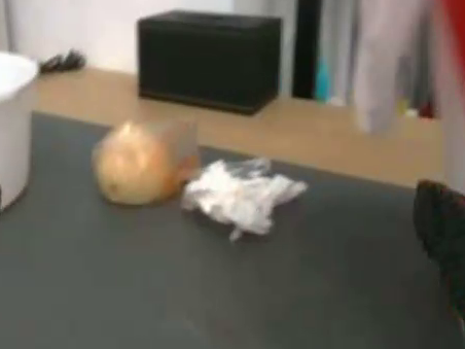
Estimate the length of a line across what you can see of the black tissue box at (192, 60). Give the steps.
Real size ≈ 22.3 cm
Edges: (137, 56), (279, 67)
Size in pixels = sqrt((279 - 137)^2 + (67 - 56)^2) = 142 px
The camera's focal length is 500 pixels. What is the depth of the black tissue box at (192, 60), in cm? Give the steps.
Depth = focal length * real size / size in pixels = 500 * 22.3 / 142 = 78.5 cm
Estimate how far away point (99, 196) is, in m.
0.521
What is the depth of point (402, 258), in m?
0.427
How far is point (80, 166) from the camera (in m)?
0.585
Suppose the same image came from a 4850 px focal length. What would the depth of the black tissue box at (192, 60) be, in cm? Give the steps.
Depth = focal length * real size / size in pixels = 4850 * 22.3 / 142 = 761.7 cm
